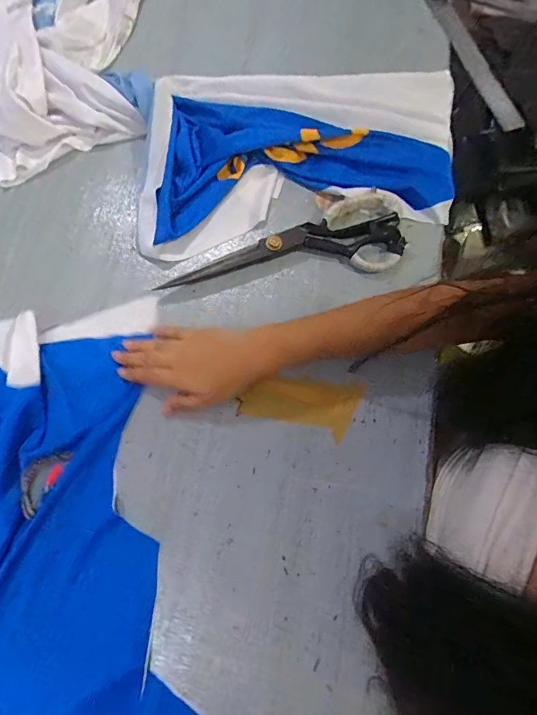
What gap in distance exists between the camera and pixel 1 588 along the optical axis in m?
0.410

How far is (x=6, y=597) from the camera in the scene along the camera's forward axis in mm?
408

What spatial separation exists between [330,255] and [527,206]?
673 millimetres

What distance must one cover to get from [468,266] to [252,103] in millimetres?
700

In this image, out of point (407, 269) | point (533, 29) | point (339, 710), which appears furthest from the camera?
point (533, 29)

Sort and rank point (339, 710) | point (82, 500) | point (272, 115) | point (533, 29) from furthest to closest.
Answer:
point (533, 29) > point (272, 115) > point (82, 500) > point (339, 710)

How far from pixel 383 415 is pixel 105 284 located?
0.348 m

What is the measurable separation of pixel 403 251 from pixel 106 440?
384mm

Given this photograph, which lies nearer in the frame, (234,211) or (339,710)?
(339,710)

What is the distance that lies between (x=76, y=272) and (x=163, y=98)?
0.799ft

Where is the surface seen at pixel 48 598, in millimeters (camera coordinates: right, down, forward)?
(-213, 234, 415)

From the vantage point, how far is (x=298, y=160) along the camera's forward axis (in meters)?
0.531

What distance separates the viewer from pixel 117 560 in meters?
0.434

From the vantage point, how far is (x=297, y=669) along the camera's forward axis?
392 millimetres

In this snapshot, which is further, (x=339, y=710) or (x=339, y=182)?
(x=339, y=182)

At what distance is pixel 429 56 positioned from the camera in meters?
0.688

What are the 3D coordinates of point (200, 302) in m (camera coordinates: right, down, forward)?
(-0.078, -0.063, 0.494)

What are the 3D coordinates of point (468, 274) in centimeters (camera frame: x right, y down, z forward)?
(47.9, -19.8, 102.9)

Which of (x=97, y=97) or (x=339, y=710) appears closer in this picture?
(x=339, y=710)

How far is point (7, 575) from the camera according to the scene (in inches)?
16.28

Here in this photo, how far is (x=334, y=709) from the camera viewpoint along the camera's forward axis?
1.243 feet

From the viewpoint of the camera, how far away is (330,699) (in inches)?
15.02

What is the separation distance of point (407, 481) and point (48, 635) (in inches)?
14.70
